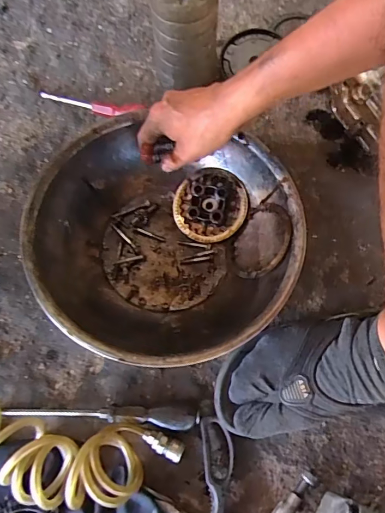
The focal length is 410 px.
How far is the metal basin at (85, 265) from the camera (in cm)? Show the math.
Opposite edges: (19, 240), (307, 240)
Actual size across the view ≈ 36.6 cm
Size in the image = 307 - 19 = 288 px
Depth = focal length * actual size / size in the image = 410 * 36.6 / 288 = 52.1 cm
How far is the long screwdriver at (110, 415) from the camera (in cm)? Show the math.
Opposite edges: (6, 408), (195, 424)
Actual size across the view ≈ 22.3 cm
Size in the image = sqrt((195 - 6)^2 + (424 - 408)^2) = 190 px
Depth = focal length * actual size / size in the image = 410 * 22.3 / 190 = 48.1 cm
